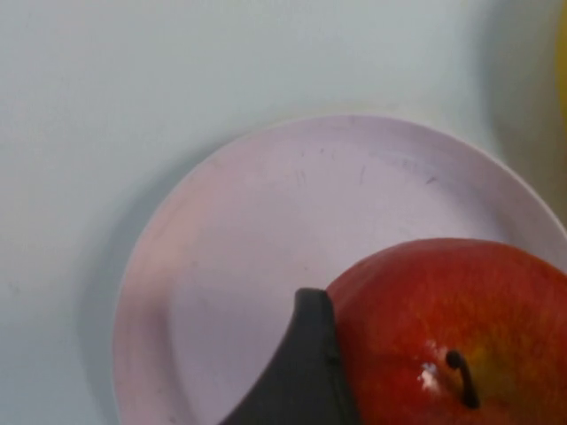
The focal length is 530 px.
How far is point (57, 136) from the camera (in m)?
0.259
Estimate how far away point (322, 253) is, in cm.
23.2
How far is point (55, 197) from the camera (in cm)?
25.5
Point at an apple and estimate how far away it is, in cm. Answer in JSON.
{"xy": [452, 325], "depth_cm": 9.9}
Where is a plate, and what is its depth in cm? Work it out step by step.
Position in the image: (299, 198)
Edge pixels: (114, 331), (497, 163)
Span in pixels = √((497 − 114)² + (331 − 163)²) = 418 px
Real span ≈ 17.0 cm
Depth = focal length × real span / span in pixels = 530 × 17.0 / 418 = 21.6 cm
